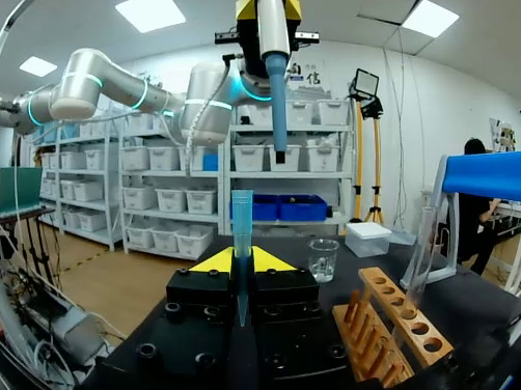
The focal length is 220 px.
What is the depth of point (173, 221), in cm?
236.7
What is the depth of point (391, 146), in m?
2.192
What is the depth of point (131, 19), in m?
1.699
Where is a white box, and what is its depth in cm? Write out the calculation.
Location: (247, 155)
Opposite edges: (235, 158), (263, 158)
Span in the image = 263 − 235 = 28 px
True span ≈ 24.8 cm
Depth = focal length × true span / span in the image = 220 × 24.8 / 28 = 194.9 cm
